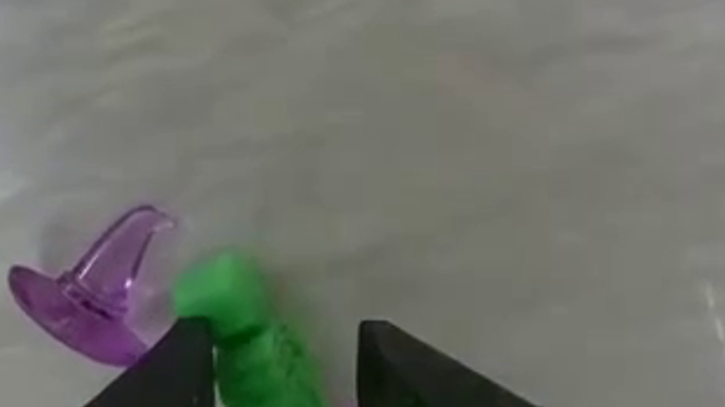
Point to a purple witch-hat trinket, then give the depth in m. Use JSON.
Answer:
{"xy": [92, 288], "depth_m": 0.111}

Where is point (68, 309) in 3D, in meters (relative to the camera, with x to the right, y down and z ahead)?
(-0.046, 0.017, 0.113)

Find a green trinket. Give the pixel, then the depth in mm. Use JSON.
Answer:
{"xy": [253, 380], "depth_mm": 105}

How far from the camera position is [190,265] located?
111 mm

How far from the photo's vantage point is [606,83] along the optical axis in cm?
10.3

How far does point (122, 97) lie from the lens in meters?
0.100

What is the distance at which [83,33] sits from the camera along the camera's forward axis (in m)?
0.096

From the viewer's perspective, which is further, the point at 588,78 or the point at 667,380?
the point at 667,380

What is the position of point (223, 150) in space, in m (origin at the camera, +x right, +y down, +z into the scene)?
(-0.019, -0.007, 0.104)

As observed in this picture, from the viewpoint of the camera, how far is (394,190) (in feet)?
0.354

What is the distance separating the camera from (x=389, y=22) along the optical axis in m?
0.098

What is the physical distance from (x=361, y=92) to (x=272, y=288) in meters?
0.033

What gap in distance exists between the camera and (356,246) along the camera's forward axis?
11.1 cm

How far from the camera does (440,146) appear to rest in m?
0.105

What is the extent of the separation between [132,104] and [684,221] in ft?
0.252

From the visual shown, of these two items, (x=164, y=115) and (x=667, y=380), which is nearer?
(x=164, y=115)

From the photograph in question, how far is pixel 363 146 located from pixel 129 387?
46 mm

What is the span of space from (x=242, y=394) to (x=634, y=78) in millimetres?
66
